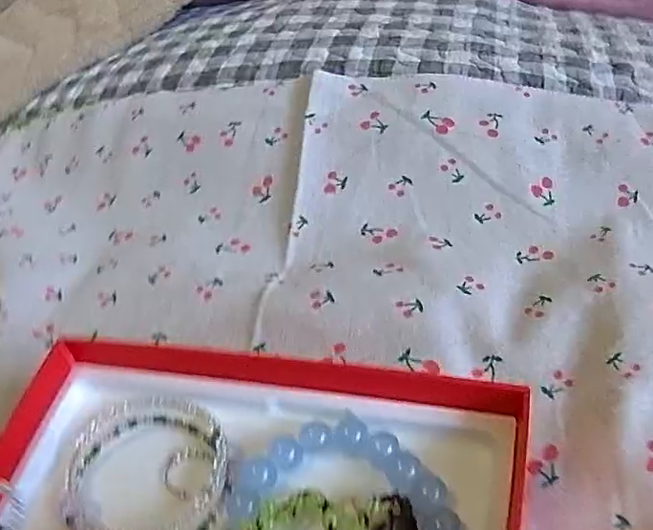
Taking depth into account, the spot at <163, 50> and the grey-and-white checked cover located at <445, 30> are twenty-three centimetres apart.
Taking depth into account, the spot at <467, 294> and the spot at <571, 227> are seven centimetres apart.
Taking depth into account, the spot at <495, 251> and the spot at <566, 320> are six centimetres apart.
